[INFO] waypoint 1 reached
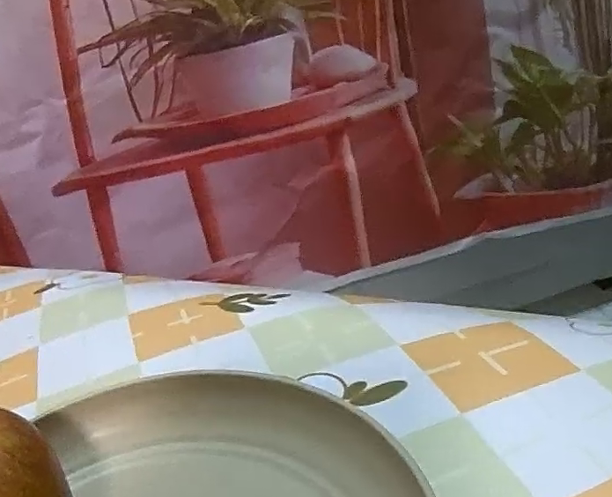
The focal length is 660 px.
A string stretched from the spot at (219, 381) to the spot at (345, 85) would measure 63.4 cm.
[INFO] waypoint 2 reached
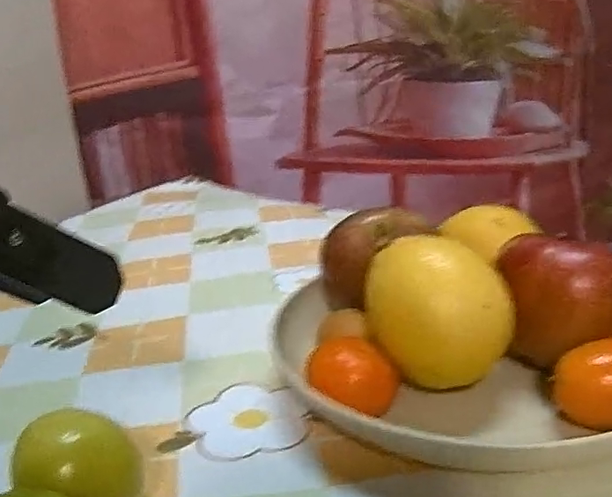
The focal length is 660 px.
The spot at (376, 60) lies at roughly 88.6 cm from the camera.
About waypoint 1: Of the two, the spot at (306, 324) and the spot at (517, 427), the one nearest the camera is the spot at (517, 427).
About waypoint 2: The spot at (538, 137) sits 93.2 cm from the camera.
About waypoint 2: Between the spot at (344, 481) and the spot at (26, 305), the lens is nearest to the spot at (344, 481).
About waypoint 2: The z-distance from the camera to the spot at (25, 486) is 19.4 cm.
